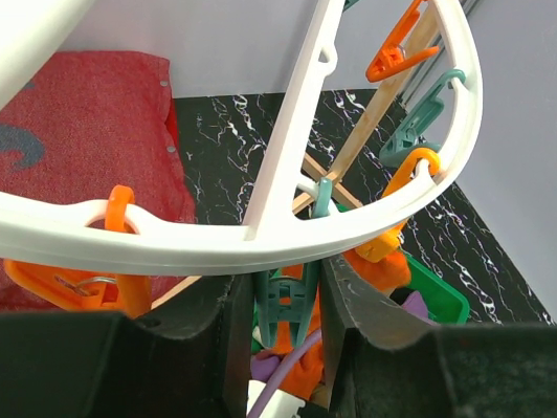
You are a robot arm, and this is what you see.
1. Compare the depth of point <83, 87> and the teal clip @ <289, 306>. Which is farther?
point <83, 87>
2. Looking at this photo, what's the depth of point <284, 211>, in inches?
around 4.3 inches
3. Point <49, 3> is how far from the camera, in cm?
around 10.5 centimeters
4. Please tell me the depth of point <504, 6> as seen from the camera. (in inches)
around 28.1 inches
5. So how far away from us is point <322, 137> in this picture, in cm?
around 77.2 centimeters
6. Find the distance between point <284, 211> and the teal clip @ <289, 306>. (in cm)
around 4.0 centimeters
